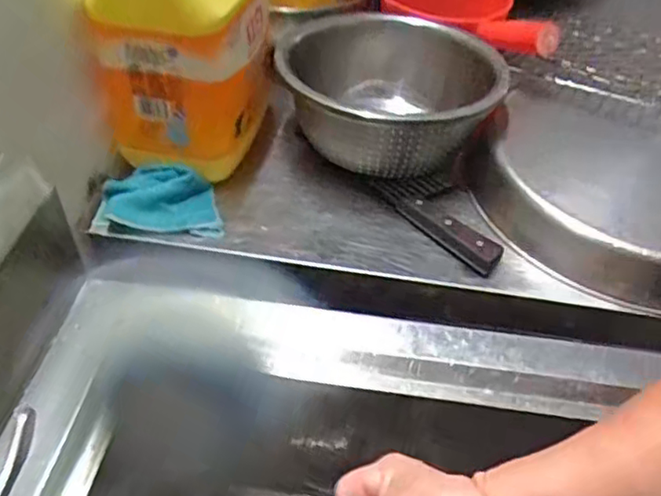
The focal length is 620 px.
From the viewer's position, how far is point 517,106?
2.220 feet

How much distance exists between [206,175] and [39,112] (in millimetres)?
210

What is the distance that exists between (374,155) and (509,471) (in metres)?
0.343

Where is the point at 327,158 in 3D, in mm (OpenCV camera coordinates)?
(-3, -98, 683)

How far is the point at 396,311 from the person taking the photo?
0.616 meters

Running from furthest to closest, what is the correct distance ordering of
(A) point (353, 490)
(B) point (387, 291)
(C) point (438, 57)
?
(C) point (438, 57)
(B) point (387, 291)
(A) point (353, 490)

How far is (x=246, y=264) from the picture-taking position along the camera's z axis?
0.608 metres

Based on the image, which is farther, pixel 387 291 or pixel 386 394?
pixel 387 291

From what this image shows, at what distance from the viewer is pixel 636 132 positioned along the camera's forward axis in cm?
68.8

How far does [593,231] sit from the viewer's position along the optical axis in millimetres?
578

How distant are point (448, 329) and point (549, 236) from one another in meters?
0.144

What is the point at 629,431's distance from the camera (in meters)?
0.394

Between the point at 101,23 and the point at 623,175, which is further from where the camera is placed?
the point at 623,175

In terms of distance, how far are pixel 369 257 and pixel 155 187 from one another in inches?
9.03

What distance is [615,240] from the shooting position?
57.1 centimetres

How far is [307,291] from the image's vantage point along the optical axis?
616 millimetres

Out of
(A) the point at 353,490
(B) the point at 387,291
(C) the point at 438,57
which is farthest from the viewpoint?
(C) the point at 438,57

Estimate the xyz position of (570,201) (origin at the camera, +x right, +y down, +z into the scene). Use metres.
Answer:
(0.231, -0.045, 0.601)

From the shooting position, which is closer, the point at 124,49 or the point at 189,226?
the point at 124,49

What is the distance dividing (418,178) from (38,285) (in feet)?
1.255

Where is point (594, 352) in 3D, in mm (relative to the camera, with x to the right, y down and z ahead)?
(228, 91, 539)

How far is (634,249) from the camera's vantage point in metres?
0.566

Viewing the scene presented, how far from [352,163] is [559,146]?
0.709 ft
